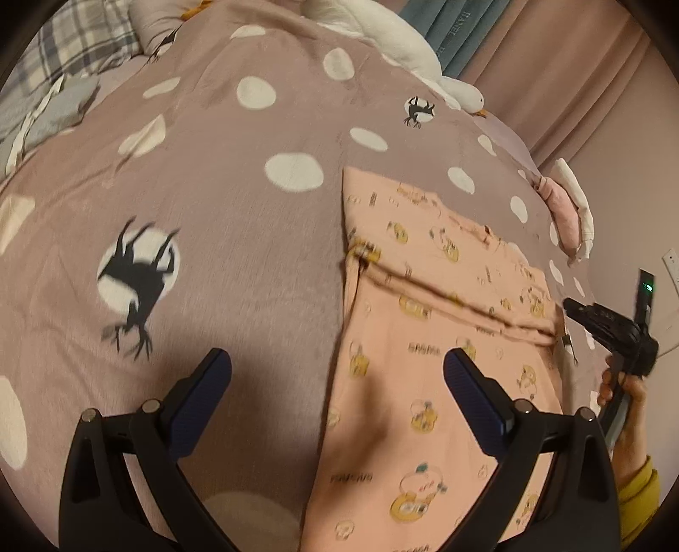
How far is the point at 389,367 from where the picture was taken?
0.175 metres

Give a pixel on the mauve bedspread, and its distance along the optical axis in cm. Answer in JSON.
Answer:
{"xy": [212, 191], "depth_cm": 20.1}

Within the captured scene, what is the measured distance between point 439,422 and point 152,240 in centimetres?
25.3

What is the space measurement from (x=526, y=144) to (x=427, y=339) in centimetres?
151.5

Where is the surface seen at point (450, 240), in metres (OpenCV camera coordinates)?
(0.137, -0.047, 0.301)

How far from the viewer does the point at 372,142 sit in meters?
0.371

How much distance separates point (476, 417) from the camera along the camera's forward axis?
74 mm

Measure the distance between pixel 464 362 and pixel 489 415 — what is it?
1.14 inches

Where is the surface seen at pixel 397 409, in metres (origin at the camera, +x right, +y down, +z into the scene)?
(0.038, 0.089, 0.158)

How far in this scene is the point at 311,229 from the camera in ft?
0.728

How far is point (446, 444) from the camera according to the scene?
154mm

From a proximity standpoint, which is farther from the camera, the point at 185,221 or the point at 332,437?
the point at 185,221

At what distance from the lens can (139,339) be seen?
119 millimetres

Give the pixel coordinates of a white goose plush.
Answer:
(394, 38)

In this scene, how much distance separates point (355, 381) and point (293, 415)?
0.046m

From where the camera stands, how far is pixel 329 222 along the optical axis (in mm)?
236

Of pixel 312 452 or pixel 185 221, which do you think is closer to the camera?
pixel 312 452

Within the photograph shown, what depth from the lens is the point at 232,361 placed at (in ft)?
0.457

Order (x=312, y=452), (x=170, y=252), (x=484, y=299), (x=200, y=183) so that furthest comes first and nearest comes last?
1. (x=484, y=299)
2. (x=200, y=183)
3. (x=170, y=252)
4. (x=312, y=452)
